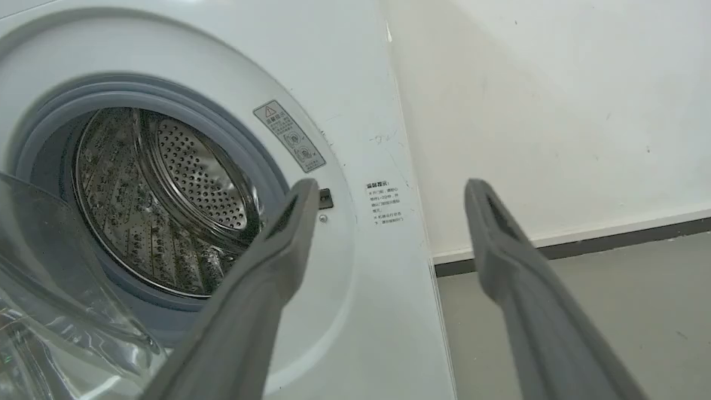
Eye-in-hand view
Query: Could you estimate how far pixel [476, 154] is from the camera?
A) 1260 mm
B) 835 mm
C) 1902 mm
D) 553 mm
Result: B) 835 mm
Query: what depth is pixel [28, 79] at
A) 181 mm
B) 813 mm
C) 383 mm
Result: C) 383 mm
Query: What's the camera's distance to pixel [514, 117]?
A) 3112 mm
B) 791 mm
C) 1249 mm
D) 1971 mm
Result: B) 791 mm
